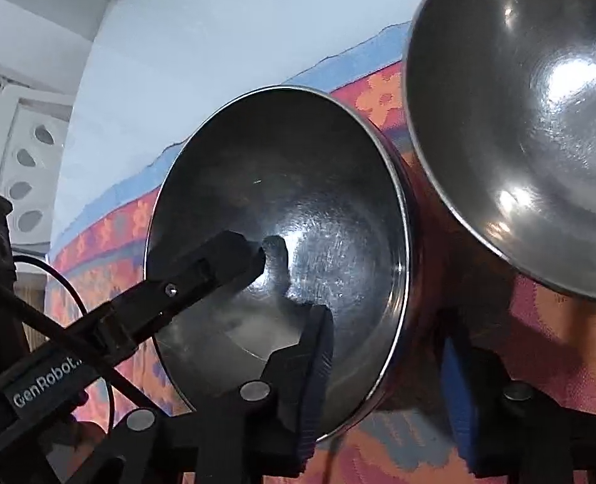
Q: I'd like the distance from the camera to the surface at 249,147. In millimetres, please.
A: It's about 151mm away.
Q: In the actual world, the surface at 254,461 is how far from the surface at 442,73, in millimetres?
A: It comes to 106mm.
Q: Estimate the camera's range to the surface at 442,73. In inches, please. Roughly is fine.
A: It's about 4in away.
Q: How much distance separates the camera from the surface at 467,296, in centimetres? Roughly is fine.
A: It's roughly 13cm from the lens.
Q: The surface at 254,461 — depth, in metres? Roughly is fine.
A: About 0.07m.
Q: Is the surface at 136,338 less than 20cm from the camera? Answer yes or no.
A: yes
